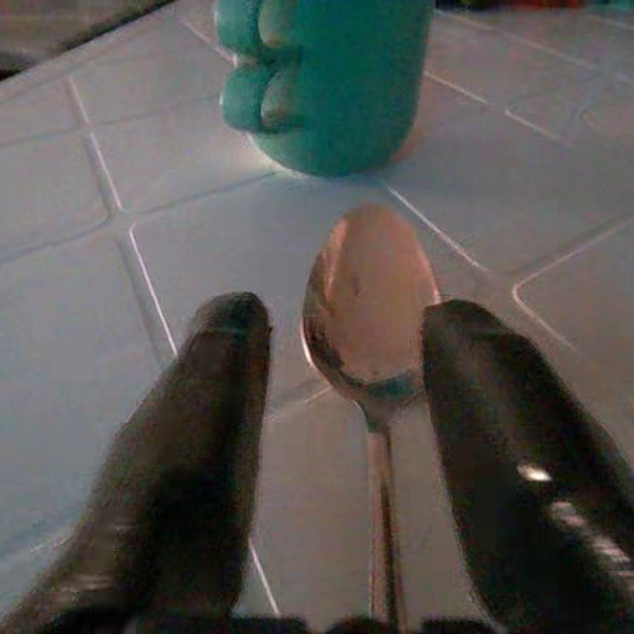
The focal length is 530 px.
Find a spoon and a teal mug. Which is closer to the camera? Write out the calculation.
Spoon: pixel (371, 289), depth: about 14.7 cm
Teal mug: pixel (324, 93), depth: about 18.6 cm
Depths: 14.7 < 18.6
Closer: spoon
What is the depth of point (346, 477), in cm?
11.7
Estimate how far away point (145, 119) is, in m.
0.298
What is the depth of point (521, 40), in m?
0.415
